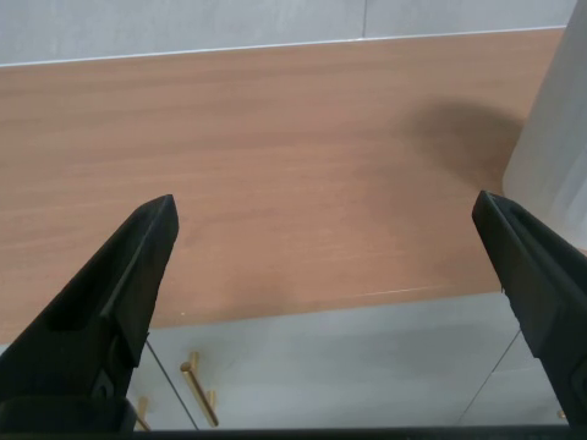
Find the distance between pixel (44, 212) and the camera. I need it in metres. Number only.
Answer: 0.400
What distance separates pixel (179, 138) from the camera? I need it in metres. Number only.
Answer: 0.493
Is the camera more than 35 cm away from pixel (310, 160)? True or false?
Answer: True.
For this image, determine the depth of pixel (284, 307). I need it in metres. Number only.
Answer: 0.315
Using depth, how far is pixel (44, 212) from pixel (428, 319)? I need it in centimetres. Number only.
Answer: 39.6
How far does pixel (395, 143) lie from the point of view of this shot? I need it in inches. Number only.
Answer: 18.9
